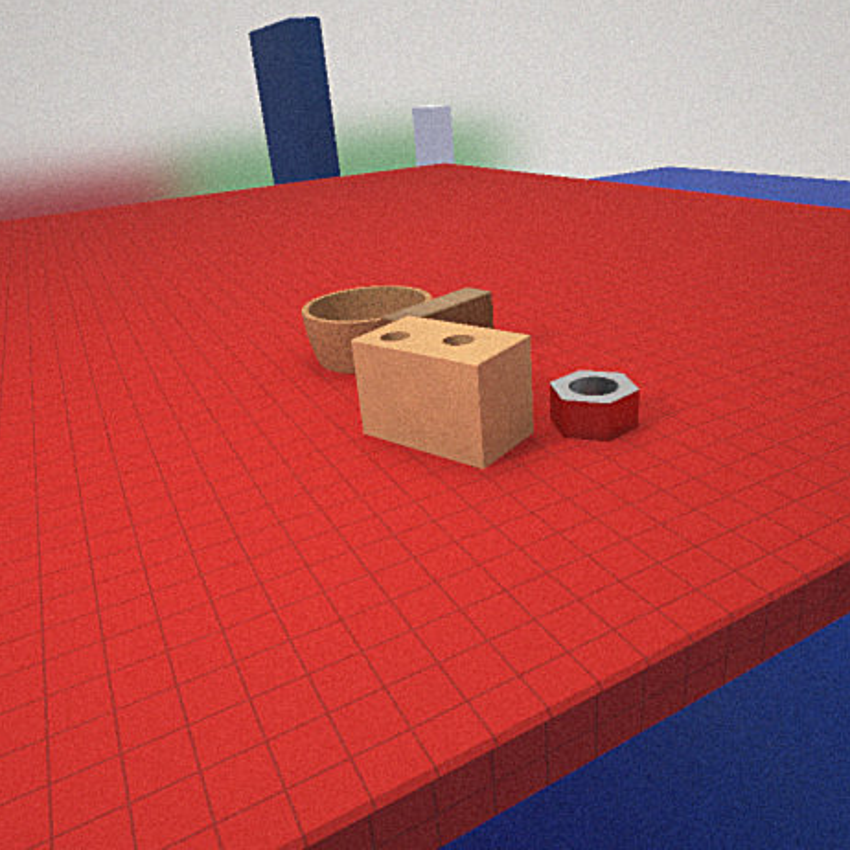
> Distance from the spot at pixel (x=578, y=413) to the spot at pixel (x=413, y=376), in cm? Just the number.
8.1
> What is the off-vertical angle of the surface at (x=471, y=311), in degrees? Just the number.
1
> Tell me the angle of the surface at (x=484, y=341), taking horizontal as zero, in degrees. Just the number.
1
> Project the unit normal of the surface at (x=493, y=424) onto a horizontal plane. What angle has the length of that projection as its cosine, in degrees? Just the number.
0
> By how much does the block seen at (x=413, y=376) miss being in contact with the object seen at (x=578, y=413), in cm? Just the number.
1.2
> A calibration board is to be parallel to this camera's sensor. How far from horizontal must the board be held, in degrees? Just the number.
65
